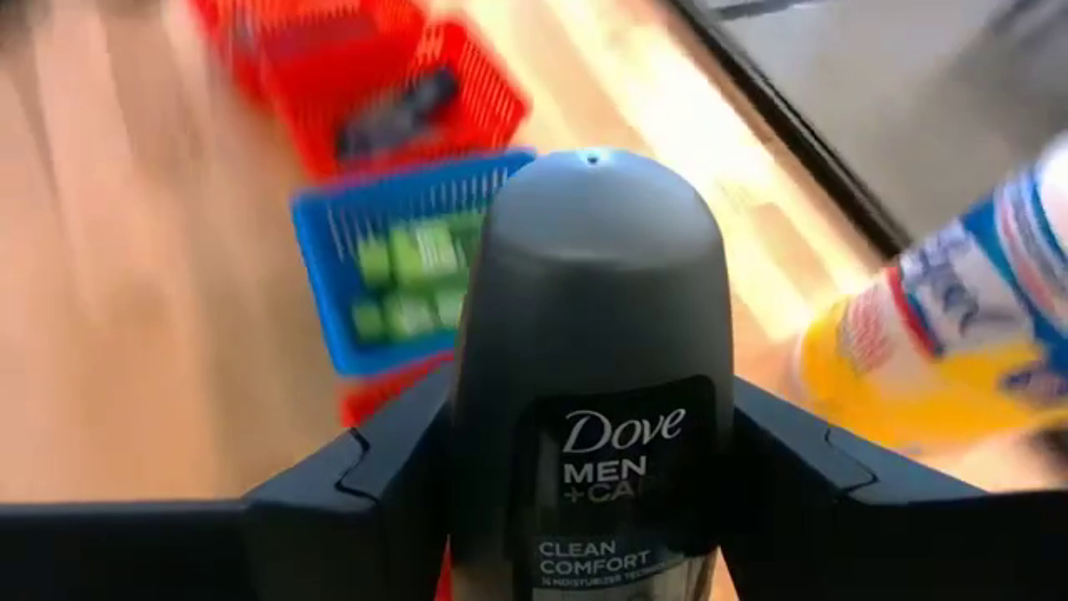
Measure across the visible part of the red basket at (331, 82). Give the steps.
Actual size ≈ 16.1 cm
Opposite edges: (285, 122), (506, 78)
Apparent size = √((506 - 285)² + (122 - 78)²) = 225 px
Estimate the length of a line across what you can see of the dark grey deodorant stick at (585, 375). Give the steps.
Actual size ≈ 3.9 cm
Opposite edges: (459, 375), (731, 375)
Apparent size = 731 - 459 = 272 px
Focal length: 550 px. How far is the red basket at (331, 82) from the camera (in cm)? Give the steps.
Depth = focal length · actual size / apparent size = 550 · 16.1 / 225 = 39.4 cm
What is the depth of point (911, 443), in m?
0.31
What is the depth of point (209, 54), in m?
0.43
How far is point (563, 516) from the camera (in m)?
0.07
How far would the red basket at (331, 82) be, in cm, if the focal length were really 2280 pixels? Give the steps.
Depth = focal length · actual size / apparent size = 2280 · 16.1 / 225 = 163.1 cm
